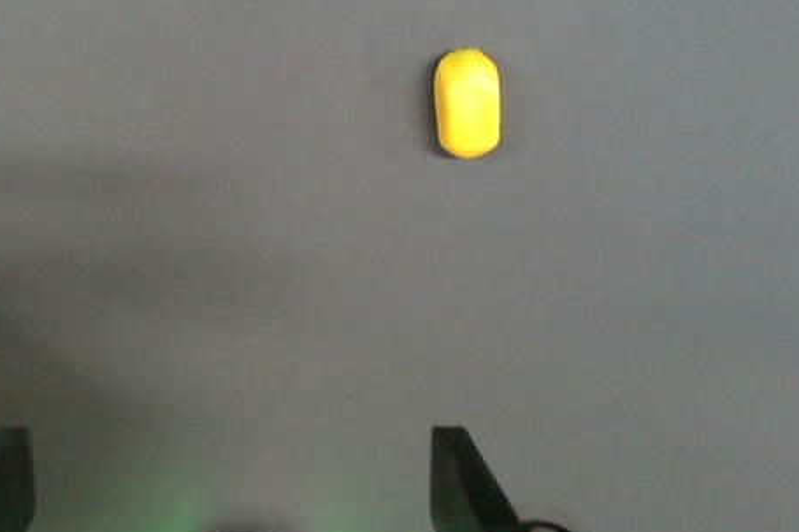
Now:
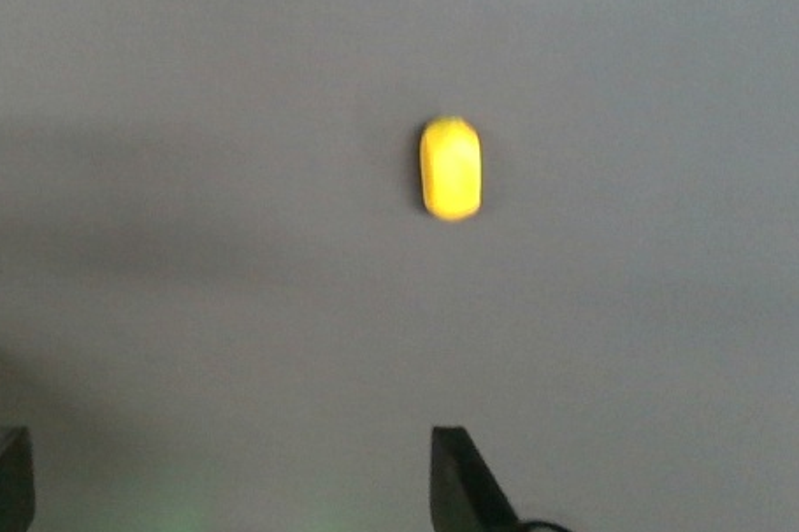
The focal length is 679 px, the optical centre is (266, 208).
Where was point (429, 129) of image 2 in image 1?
[444, 60]
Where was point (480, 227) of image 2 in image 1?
[498, 165]
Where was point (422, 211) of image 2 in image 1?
[437, 150]
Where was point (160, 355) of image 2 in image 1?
[162, 314]
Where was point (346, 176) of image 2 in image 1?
[356, 115]
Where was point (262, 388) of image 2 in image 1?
[270, 349]
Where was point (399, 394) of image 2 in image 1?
[415, 353]
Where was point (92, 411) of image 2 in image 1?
[91, 377]
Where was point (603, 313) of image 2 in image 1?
[631, 261]
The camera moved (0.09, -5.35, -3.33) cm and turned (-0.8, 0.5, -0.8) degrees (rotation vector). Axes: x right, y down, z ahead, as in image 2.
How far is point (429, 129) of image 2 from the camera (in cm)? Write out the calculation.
In image 1: (444, 60)
Lens distortion: small
Without the rotation = (444, 60) rotated by (0.8, -0.5, 0.8) degrees = (440, 53)
Disparity in y = 53 - 129 = -76 px
Pixels from centre = 53 - 208 = -155 px
Depth = (focal length · move down - pixels from centre · move ahead) / disparity = (679 · (-5.35) - (-155) · (-3.33)) / (-76) = (-3632.65 - 516.15) / (-76) = -4148.8 / (-76) = 54.6 cm
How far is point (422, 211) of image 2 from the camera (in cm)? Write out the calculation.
In image 1: (437, 150)
Lens distortion: small
Without the rotation = (437, 150) rotated by (0.8, -0.5, 0.8) degrees = (432, 143)
Disparity in y = 143 - 211 = -68 px
Pixels from centre = 143 - 208 = -65 px
Depth = (focal length · move down - pixels from centre · move ahead) / disparity = (679 · (-5.35) - (-65) · (-3.33)) / (-68) = (-3632.65 - 216.45) / (-68) = -3849.1 / (-68) = 56.6 cm
